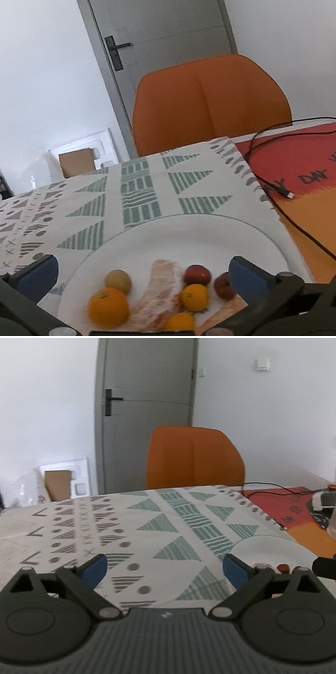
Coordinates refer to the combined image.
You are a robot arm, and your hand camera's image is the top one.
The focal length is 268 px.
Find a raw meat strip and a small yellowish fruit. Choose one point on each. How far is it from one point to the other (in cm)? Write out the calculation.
Raw meat strip: at (160, 288), depth ≈ 23.7 cm
Small yellowish fruit: at (118, 279), depth ≈ 25.4 cm
Gap in the image plane ≈ 4.0 cm
Depth gap = 25.4 − 23.7 = 1.7 cm
Distance = √(gap in the image plane² + depth gap²) = √(4.0² + 1.7²) = 4.3 cm
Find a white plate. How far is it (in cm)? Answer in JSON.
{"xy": [188, 223], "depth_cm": 28.8}
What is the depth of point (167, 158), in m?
0.53
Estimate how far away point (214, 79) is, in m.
0.75
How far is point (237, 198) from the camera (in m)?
0.35
